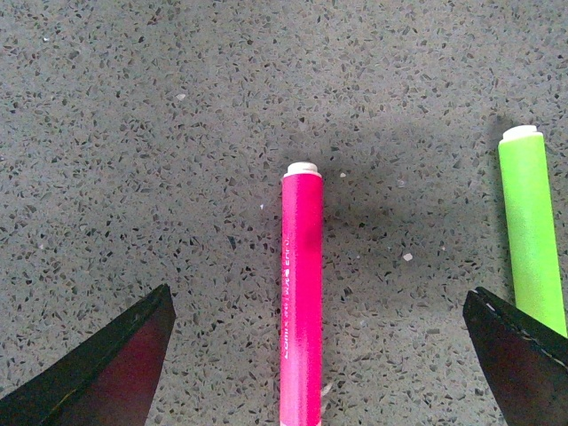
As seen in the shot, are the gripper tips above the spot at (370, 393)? Yes.
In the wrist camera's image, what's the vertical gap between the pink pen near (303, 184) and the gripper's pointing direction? Up: 1.5 cm.
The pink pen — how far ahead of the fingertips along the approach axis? 4.3 cm.
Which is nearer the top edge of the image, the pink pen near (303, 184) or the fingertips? The pink pen near (303, 184).
